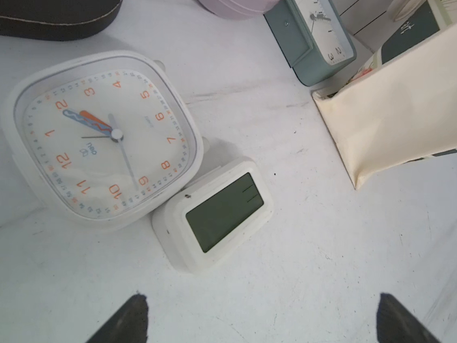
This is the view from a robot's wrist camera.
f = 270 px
If a scanner read this picture from top to bottom, which of the white clock at 103,137 or the grey-green clock at 305,24 would get scanned first?
the grey-green clock
Is 'go left' good advice for getting the gripper to the grey-green clock at 305,24, judging by the camera view?
no
Someone behind the camera is looking at the white clock at 103,137. Which way should they turn their head to see the grey-green clock at 305,24, left or right?
right
With a depth crop keeping only points farther than some threshold, which of the grey-green clock at 305,24 or the white clock at 103,137 could be kept while the other is removed?
the grey-green clock
In normalised coordinates running from -1 at the left edge to +1 at the right edge, is the white clock at 103,137's horizontal coordinate negative or positive?
negative
A laser rangefinder at the camera fires one pulse that strikes both the grey-green clock at 305,24 and the white clock at 103,137. Does the reflection off the grey-green clock at 305,24 come back earlier?
no
